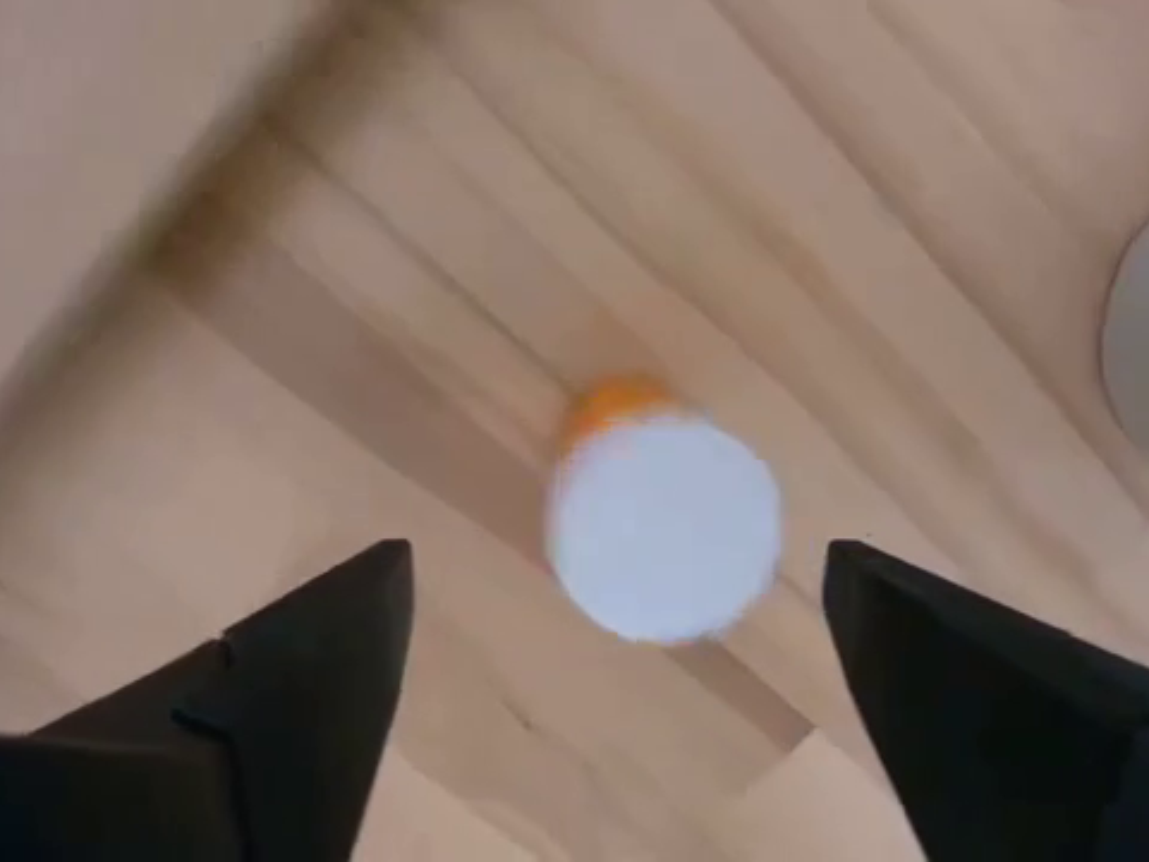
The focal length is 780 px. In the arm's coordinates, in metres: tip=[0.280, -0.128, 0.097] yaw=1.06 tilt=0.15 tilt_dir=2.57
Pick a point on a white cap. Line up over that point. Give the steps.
White cap: pixel (664, 494)
Spot straight below the gripper: (610, 493)
Gap right in the image ≈ 0.011 m
Gap up in the image ≈ -0.001 m
Image right, in the arm's axes = (cos(yaw), sin(yaw)) = (cos(1.06), sin(1.06)) = (0.489, 0.872)
Image up, in the arm's axes = (-sin(yaw), cos(yaw)) = (-0.872, 0.489)
Move = gap right × image right + gap up × image up = 0.011 × (0.489, 0.872) + (-0.001) × (-0.872, 0.489) = (0.006, 0.009) m
Goal = tip + move = (0.280, -0.128) + (0.006, 0.009) = (0.286, -0.119) m
Length of the move = √(0.006² + 0.009²) = 0.011 m
Already lined up (within 0.02 m)? 0.011 < 0.02, so yes
